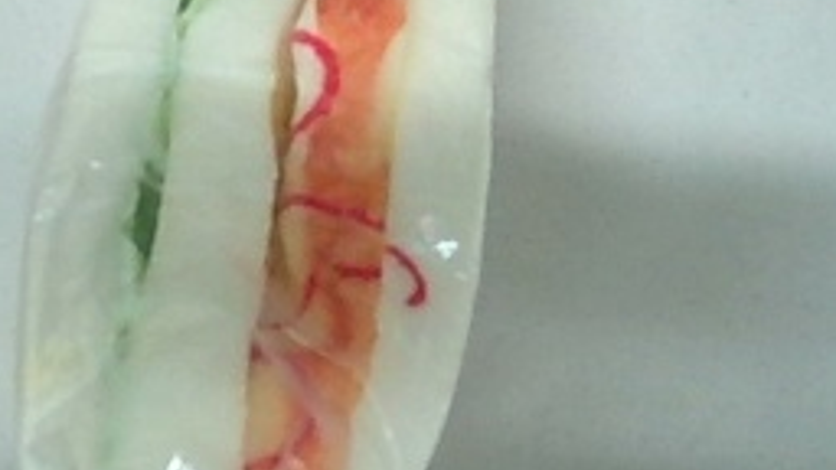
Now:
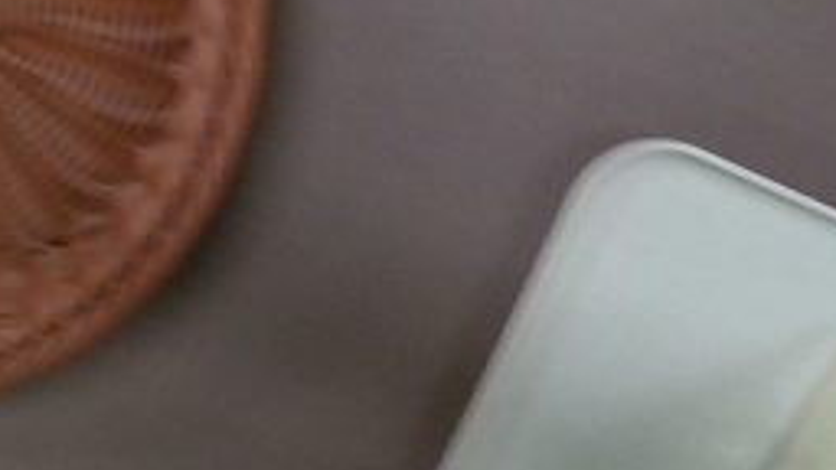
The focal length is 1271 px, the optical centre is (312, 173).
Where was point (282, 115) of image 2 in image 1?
out of view
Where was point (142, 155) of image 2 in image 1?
out of view
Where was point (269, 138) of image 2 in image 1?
out of view
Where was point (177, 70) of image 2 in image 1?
out of view
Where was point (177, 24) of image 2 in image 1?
out of view
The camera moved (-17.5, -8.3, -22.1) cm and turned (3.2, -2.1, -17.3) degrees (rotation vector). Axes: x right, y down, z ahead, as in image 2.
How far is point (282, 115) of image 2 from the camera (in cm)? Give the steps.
Match in image 1: out of view, so can't triangulate
Depth by eye ≈ 48.0 cm
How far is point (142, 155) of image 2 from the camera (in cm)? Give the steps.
Match in image 1: out of view, so can't triangulate
Depth by eye ≈ 46.9 cm
